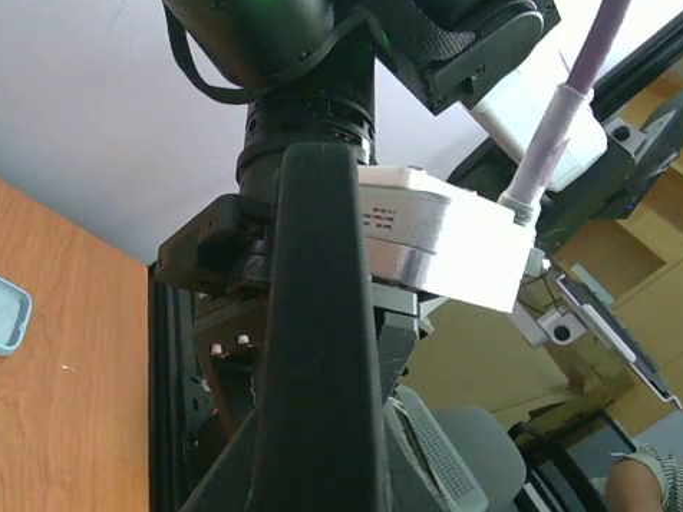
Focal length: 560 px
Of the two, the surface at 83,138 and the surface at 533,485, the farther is the surface at 533,485.
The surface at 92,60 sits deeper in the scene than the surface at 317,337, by 534 mm.
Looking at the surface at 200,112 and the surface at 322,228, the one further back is the surface at 200,112.
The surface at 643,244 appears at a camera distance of 3684 mm.
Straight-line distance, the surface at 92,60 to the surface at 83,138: 94 mm.
